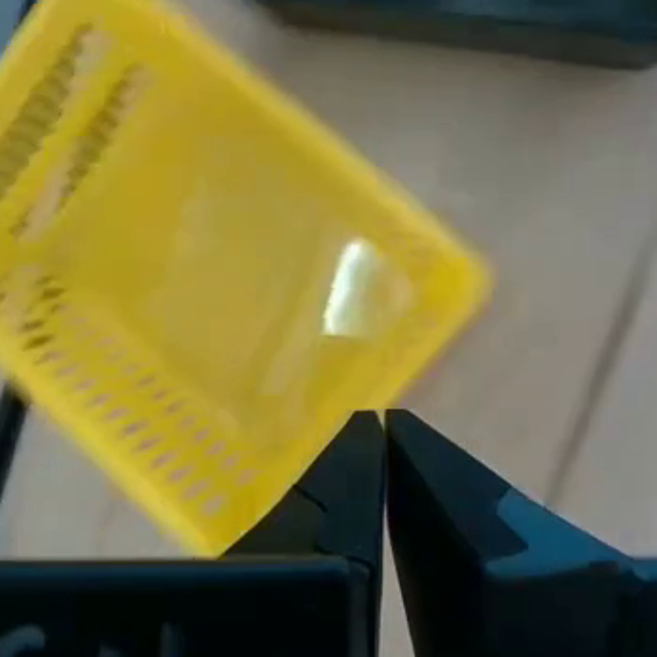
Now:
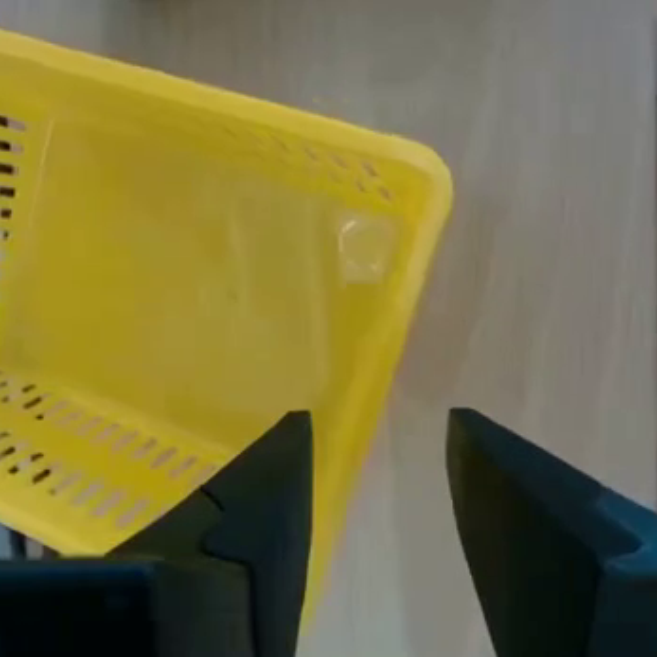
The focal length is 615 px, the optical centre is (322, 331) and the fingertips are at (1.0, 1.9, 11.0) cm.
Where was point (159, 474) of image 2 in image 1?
[142, 392]
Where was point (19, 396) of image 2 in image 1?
[50, 294]
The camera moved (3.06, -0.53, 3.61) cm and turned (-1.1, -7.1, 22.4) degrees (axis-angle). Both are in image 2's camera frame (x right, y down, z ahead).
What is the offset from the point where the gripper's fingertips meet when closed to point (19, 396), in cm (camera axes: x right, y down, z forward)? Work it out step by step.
Same point in image 1: (50, 294)
Lens distortion: small
Without the rotation = (50, 294) rotated by (1.1, 7.1, -22.4) degrees = (139, 372)
Disparity in x = 139 - 19 = 120 px
Pixels from centre = 139 - 322 = -183 px
Depth = (focal length · move right - pixels from centre · move ahead) / disparity = (615 · 3.06 - (-183) · 3.61) / 120 = (1881.9 - (-660.63)) / 120 = 2542.53 / 120 = 21.2 cm
Right of the camera = (x - centre x) · depth / focal length = (19 - 322) · 21.2 / 615 = -10.4 cm
Down from the camera = (y - centre y) · depth / focal length = (396 - 331) · 21.2 / 615 = 2.2 cm
From the fingertips = (right, down, depth) - fingertips = (-10.4, 2.2, 21.2) - (1.0, 1.9, 11.0) = (-11.4, 0.3, 10.2) cm
Would closing now pinch that exact spot? no
